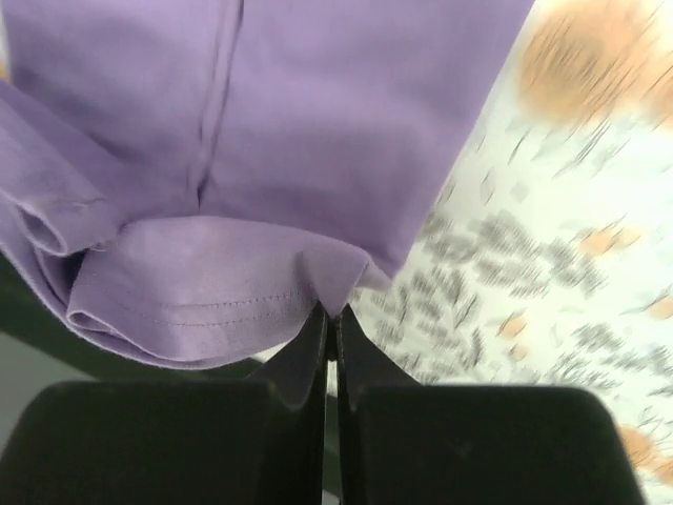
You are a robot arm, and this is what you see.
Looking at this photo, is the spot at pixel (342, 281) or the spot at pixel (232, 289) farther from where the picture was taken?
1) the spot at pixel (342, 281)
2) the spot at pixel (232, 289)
2
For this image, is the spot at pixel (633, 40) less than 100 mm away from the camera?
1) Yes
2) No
2
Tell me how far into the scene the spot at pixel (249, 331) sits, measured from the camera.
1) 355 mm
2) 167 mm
2
